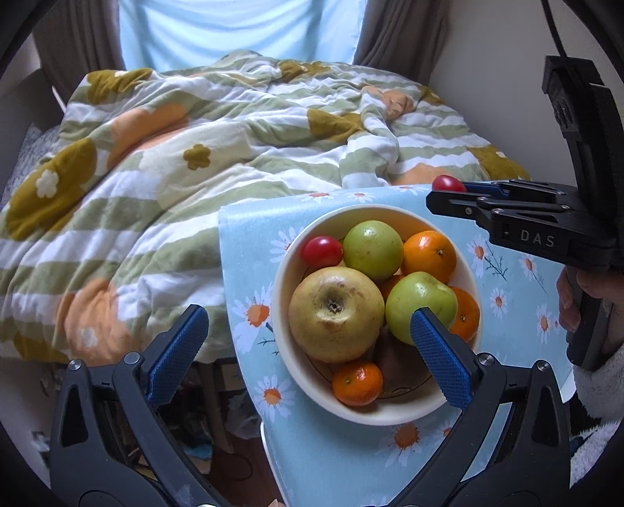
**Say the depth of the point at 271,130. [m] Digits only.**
0.563

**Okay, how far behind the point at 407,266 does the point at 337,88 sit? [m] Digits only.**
0.575

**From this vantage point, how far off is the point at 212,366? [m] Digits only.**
0.583

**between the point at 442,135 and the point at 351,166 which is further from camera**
point at 442,135

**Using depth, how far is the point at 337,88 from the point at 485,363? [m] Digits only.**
0.942

